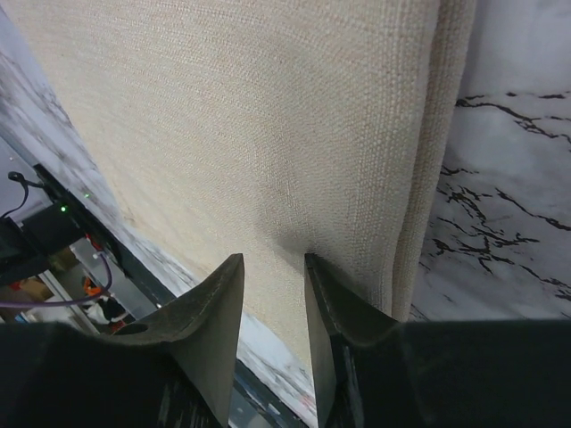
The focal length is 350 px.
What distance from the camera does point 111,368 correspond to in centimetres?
4.4

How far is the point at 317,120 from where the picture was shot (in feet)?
0.329

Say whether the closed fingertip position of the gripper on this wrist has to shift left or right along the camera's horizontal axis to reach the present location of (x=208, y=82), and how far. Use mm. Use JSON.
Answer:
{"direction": "left", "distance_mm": 22}

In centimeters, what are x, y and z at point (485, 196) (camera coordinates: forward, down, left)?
(8.3, -0.5, -4.7)

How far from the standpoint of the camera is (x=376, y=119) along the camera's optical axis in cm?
8.6

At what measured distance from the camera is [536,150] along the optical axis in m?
0.070

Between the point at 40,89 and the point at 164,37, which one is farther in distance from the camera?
the point at 40,89

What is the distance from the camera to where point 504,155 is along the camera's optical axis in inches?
2.95

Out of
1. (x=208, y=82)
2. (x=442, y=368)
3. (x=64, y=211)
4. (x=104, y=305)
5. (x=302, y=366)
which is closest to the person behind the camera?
(x=442, y=368)

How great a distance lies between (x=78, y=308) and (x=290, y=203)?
2.382m

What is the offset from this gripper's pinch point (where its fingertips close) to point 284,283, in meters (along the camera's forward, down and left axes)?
(0.027, 0.015, -0.004)

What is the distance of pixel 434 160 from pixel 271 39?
2.12 inches

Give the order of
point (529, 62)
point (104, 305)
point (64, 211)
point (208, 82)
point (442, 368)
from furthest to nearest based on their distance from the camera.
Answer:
point (104, 305) → point (64, 211) → point (208, 82) → point (529, 62) → point (442, 368)

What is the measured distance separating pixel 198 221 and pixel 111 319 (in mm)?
2201

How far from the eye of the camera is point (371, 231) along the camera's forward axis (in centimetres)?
10.8

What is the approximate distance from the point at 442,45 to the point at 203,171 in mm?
121

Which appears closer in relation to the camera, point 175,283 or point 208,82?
point 208,82

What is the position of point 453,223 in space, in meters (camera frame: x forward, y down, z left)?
(0.094, 0.002, -0.044)

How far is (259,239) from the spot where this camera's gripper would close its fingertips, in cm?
2.1

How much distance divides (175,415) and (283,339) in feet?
0.543

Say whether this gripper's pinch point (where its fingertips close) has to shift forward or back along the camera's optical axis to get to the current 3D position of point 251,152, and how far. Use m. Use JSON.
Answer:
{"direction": "back", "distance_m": 0.018}

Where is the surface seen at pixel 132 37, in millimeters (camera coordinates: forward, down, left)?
(141, -73, 63)

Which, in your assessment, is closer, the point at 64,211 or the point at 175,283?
the point at 175,283

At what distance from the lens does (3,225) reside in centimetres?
44.5

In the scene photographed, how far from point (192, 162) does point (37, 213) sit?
428 mm

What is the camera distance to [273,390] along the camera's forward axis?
35.0 centimetres

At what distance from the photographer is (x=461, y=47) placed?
0.218ft
